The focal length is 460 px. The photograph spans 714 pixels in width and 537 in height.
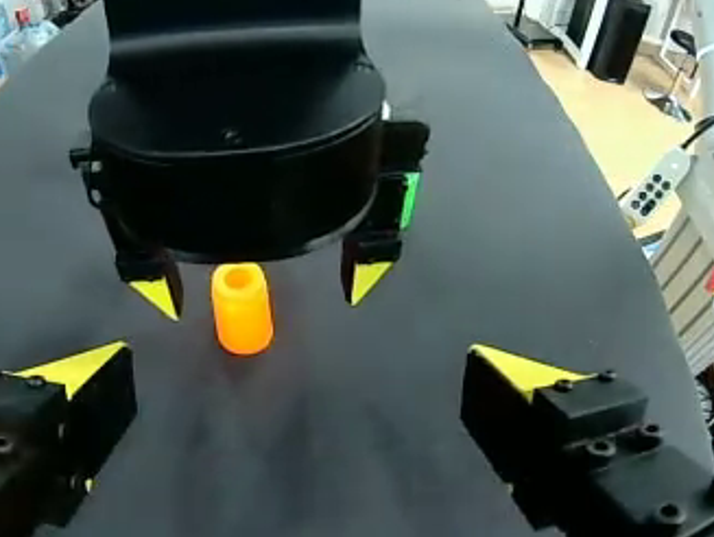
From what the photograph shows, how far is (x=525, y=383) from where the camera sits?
0.09 m

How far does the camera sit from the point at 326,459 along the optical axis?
0.737 feet

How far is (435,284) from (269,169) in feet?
0.79

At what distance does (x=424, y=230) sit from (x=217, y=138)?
0.27 metres

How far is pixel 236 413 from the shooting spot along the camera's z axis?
23.3 centimetres

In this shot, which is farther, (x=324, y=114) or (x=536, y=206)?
(x=536, y=206)

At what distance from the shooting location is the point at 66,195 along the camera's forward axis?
31.1 centimetres

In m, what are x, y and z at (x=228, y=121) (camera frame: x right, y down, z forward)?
(-0.024, -0.027, 0.081)

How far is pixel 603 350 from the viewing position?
28.2cm

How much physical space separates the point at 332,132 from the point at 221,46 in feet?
0.14

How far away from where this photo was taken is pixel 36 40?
4.057 feet

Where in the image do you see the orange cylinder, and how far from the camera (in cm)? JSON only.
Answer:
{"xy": [243, 308], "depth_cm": 22.7}

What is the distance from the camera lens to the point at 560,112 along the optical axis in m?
0.48

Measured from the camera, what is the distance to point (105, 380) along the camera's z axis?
86 mm

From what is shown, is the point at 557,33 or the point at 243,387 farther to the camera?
the point at 557,33

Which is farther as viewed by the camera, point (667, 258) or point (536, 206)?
point (667, 258)

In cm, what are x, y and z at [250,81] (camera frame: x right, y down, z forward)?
(-2.3, -4.0, 9.2)

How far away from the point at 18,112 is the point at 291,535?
471 millimetres
